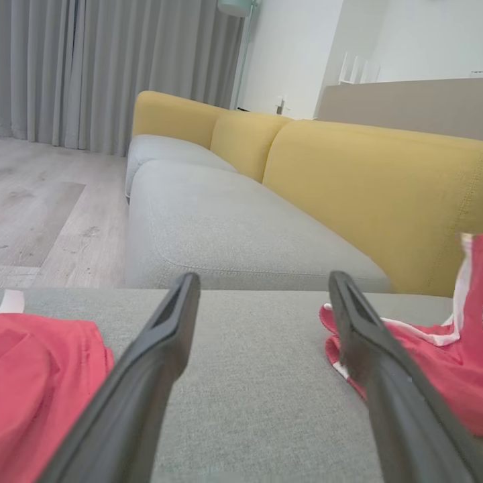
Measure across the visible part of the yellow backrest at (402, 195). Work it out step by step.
Physical size ≈ 41.0 cm
Endpoints: (391, 282), (411, 132)
Size in the image = √((411 − 391)² + (282 − 132)²) = 151 px
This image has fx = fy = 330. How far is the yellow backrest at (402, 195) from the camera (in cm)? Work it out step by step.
Depth = focal length × physical size ÷ size in the image = 330 × 41.0 ÷ 151 = 89.6 cm
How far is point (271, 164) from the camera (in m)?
1.59
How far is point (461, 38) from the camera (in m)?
1.33
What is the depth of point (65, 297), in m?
0.34
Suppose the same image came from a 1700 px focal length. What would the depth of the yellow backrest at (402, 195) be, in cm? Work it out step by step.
Depth = focal length × physical size ÷ size in the image = 1700 × 41.0 ÷ 151 = 461.6 cm
